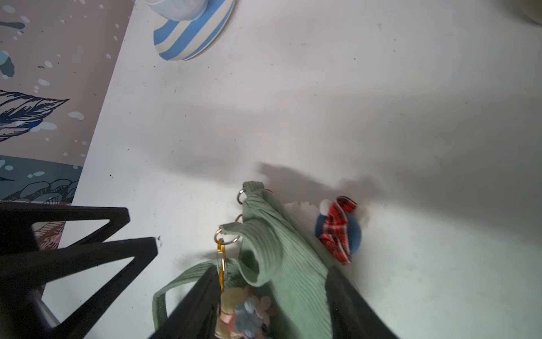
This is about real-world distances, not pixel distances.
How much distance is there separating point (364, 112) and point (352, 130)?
0.022 meters

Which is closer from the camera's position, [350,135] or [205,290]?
[205,290]

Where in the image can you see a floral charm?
[246,316]

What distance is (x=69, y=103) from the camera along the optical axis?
1.457 feet

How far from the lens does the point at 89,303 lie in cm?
11.7

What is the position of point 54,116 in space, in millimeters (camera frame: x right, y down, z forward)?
(-491, -107, 428)

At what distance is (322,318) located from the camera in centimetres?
14.2

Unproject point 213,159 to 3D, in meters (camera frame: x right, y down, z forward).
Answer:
(-0.087, -0.012, 0.284)

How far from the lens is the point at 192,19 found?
1.132 feet

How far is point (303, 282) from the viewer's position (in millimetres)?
153

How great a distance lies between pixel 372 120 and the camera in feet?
0.676

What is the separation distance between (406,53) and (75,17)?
2.167 feet

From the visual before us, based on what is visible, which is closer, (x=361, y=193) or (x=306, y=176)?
(x=361, y=193)

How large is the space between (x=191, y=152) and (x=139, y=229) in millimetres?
154

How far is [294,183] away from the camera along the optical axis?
228 millimetres

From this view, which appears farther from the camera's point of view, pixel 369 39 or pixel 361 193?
pixel 369 39

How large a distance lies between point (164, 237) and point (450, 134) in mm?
377

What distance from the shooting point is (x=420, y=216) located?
17.6 centimetres
